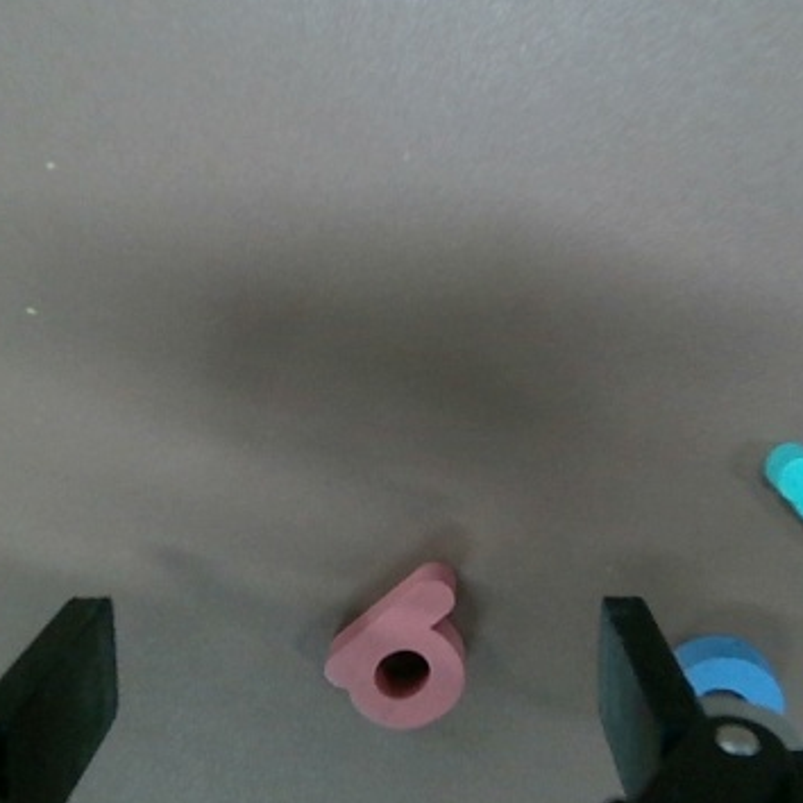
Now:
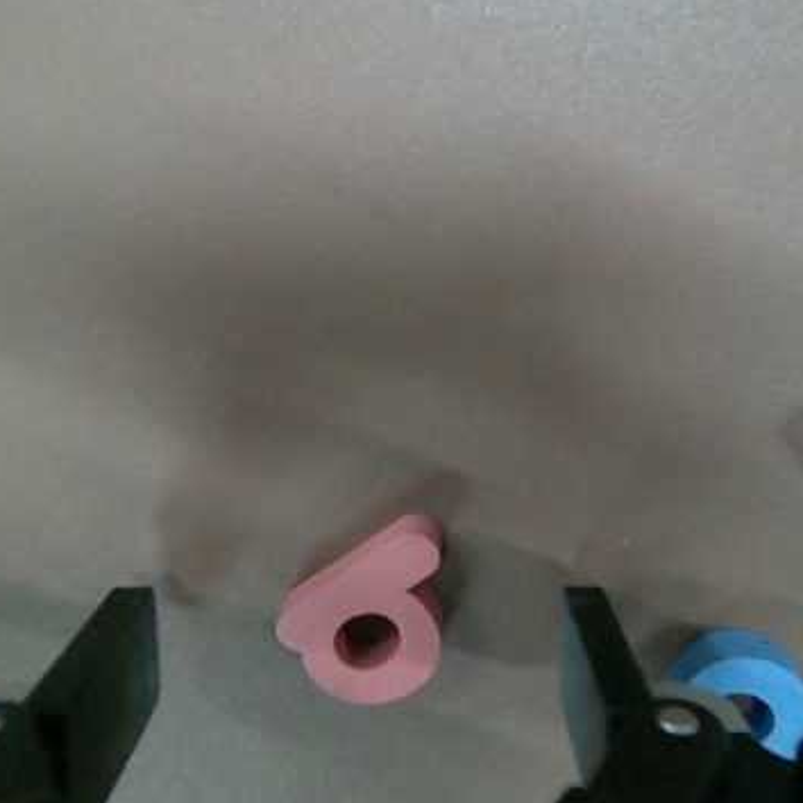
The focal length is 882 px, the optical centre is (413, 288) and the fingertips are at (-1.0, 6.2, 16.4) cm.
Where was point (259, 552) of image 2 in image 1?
[305, 606]
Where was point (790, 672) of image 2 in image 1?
[760, 667]
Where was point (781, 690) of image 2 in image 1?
[754, 684]
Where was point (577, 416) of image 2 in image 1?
[560, 462]
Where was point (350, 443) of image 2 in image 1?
[372, 507]
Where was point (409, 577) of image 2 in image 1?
[431, 616]
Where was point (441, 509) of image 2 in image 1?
[453, 555]
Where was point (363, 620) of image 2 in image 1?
[397, 656]
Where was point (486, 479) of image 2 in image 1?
[489, 526]
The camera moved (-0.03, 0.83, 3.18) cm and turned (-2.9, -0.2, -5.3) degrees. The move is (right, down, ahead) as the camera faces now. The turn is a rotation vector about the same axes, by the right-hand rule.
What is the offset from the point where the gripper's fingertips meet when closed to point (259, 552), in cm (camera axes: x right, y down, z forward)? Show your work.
Same point in image 1: (305, 606)
Lens distortion: small
With the camera's turn undone = (305, 606) rotated by (2.9, 0.2, 5.3) degrees = (283, 545)
Parallax in x = 283 − 259 = 24 px
Pixels from centre = 283 − 413 = -130 px
Depth = (focal length × move right − pixels from centre × move ahead) / parallax = (882 × (-0.03) − (-130) × 3.18) / 24 = (-26.46 − (-413.4)) / 24 = 386.94 / 24 = 16.1 cm
Right of the camera = (x − centre x) × depth / focal length = (259 − 413) × 16.1 / 882 = -2.8 cm
Down from the camera = (y − centre y) × depth / focal length = (552 − 288) × 16.1 / 882 = 4.8 cm
Offset = (right, down, depth) − fingertips = (-2.8, 4.8, 16.1) − (-1.0, 6.2, 16.4) = (-1.8, -1.4, -0.3) cm
Between the fingers? maybe
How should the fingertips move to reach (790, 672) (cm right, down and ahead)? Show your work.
Same point in image 1: (760, 667)
Lens distortion: small
With the camera's turn undone = (760, 667) rotated by (2.9, 0.2, 5.3) degrees = (722, 645)
Parallax in x = 722 − 790 = -68 px
Pixels from centre = 722 − 413 = 309 px
Depth = (focal length × move right − pixels from centre × move ahead) / parallax = (882 × (-0.03) − 309 × 3.18) / (-68) = (-26.46 − 982.62) / (-68) = -1009.08 / (-68) = 14.8 cm
Right of the camera = (x − centre x) × depth / focal length = (790 − 413) × 14.8 / 882 = 6.3 cm
Down from the camera = (y − centre y) × depth / focal length = (672 − 288) × 14.8 / 882 = 6.4 cm
Offset = (right, down, depth) − fingertips = (6.3, 6.4, 14.8) − (-1.0, 6.2, 16.4) = (7.3, 0.2, -1.6) cm
Between the fingers? no
